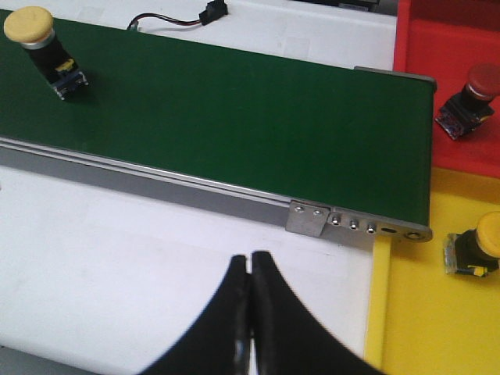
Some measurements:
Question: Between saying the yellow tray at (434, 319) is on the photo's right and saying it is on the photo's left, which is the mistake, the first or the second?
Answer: The second.

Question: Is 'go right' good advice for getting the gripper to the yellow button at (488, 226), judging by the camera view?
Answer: Yes.

